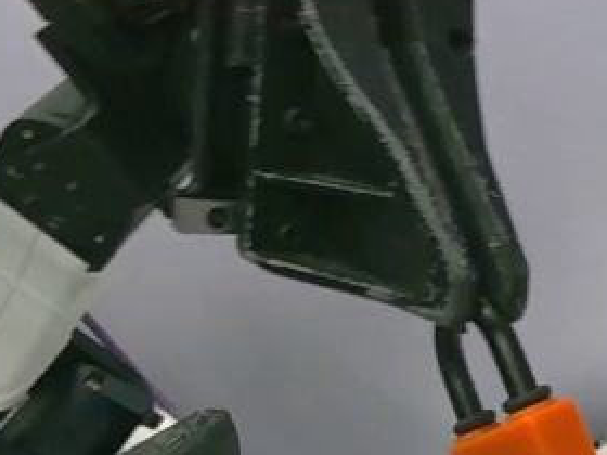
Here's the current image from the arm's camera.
Do you think the spot at pixel [553, 417] or the spot at pixel [484, 61] is closer to the camera? -> spot at pixel [553, 417]
For this image, determine the depth of the spot at pixel [569, 250]. Use centimetres. -> 77
i need the depth for the spot at pixel [113, 74]
Use centimetres. -> 35
